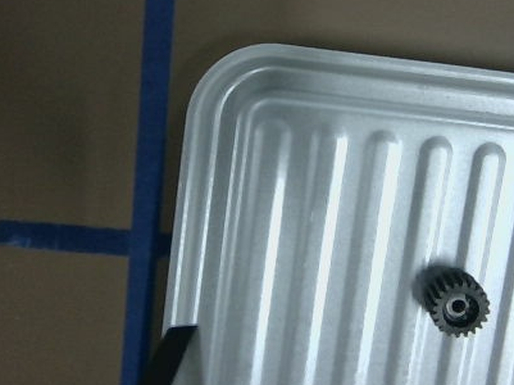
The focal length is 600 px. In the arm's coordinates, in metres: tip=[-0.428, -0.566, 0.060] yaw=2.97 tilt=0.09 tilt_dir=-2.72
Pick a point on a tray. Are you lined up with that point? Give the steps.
Tray: pixel (342, 172)
Where the gripper would land: (343, 270)
Error right in the picture ≈ 0.000 m
Error up in the picture ≈ 0.036 m
Picture right, in the arm's axes = (cos(yaw), sin(yaw)) = (cos(2.97), sin(2.97)) = (-0.985, 0.171)
Picture up, in the arm's axes = (-sin(yaw), cos(yaw)) = (-0.171, -0.985)
Move = error right × picture right + error up × picture up = 0.000 × (-0.985, 0.171) + 0.036 × (-0.171, -0.985) = (-0.006, -0.035) m
Target = tip + move = (-0.428, -0.566) + (-0.006, -0.035) = (-0.434, -0.601) m
Distance to move = √((-0.006)² + (-0.035)²) = 0.036 m
Lined up (within 0.02 m)? 0.036 ≥ 0.02, so no
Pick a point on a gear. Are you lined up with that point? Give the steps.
Gear: pixel (456, 300)
Where the gripper would land: (343, 270)
Error right in the picture ≈ 0.042 m
Error up in the picture ≈ -0.013 m
Picture right, in the arm's axes = (cos(yaw), sin(yaw)) = (cos(2.97), sin(2.97)) = (-0.985, 0.171)
Picture up, in the arm's axes = (-sin(yaw), cos(yaw)) = (-0.171, -0.985)
Move = error right × picture right + error up × picture up = 0.042 × (-0.985, 0.171) + (-0.013) × (-0.171, -0.985) = (-0.039, 0.020) m
Target = tip + move = (-0.428, -0.566) + (-0.039, 0.020) = (-0.467, -0.546) m
Distance to move = √((-0.039)² + 0.020²) = 0.044 m
Lined up (within 0.02 m)? 0.044 ≥ 0.02, so no
